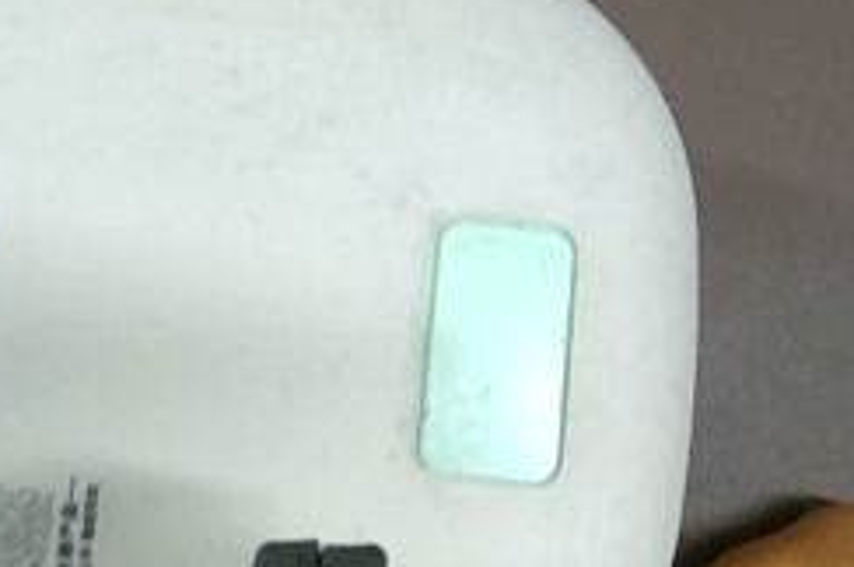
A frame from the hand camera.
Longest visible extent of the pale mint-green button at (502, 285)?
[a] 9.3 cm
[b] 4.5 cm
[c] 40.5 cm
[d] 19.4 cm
[b] 4.5 cm

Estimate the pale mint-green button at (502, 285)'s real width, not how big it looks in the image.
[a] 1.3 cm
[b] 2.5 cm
[b] 2.5 cm

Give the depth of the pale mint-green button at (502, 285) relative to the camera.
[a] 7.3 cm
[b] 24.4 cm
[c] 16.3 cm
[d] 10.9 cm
[b] 24.4 cm

